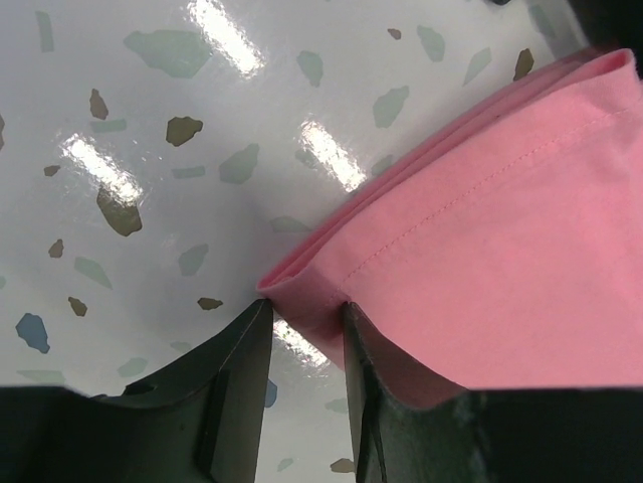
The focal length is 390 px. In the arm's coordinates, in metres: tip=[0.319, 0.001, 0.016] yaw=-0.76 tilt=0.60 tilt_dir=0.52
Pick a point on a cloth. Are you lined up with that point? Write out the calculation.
Cloth: at (489, 254)
Going straight down, the gripper lands at: (306, 309)
Gap right in the image ≈ 0.076 m
Gap up in the image ≈ 0.017 m
Image right, in the arm's axes = (cos(yaw), sin(yaw)) = (cos(-0.76), sin(-0.76)) = (0.725, -0.689)
Image up, in the arm's axes = (-sin(yaw), cos(yaw)) = (0.689, 0.725)
Move = gap right × image right + gap up × image up = 0.076 × (0.725, -0.689) + 0.017 × (0.689, 0.725) = (0.067, -0.040) m
New position = tip + move = (0.319, 0.001) + (0.067, -0.040) = (0.386, -0.039) m
Length of the move = √(0.067² + (-0.040)²) = 0.078 m
Lined up (within 0.02 m)? 0.078 ≥ 0.02, so no
